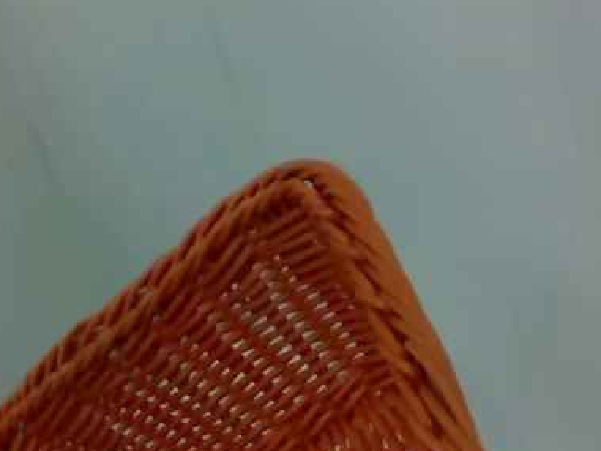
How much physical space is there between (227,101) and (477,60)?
0.285 metres

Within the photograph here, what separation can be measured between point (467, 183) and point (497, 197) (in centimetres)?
2.1

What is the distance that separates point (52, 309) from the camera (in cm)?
115.7

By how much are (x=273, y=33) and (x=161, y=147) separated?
292mm

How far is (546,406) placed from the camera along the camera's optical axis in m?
0.548

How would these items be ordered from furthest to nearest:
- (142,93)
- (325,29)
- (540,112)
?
(142,93) → (325,29) → (540,112)

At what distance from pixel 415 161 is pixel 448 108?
56mm

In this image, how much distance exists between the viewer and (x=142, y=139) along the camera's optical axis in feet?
2.916

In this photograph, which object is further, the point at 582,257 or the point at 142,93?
the point at 142,93

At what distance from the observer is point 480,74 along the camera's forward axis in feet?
1.458

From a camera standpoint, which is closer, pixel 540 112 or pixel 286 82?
pixel 540 112

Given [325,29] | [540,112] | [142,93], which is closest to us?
[540,112]

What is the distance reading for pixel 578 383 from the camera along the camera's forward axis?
510 millimetres

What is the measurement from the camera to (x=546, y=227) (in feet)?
1.509

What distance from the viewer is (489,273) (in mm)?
527

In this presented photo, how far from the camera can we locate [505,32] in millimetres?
416

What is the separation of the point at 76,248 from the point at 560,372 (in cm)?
78.0

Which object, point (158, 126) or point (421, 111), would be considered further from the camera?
point (158, 126)

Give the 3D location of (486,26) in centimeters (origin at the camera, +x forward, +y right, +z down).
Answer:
(42.4, 8.0, -8.6)

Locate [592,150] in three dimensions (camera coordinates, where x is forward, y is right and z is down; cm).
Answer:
(40.8, 12.2, -3.1)

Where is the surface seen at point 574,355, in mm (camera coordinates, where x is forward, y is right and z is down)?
(499, 142, 68)

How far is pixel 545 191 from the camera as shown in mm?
448

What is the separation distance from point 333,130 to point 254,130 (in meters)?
0.108
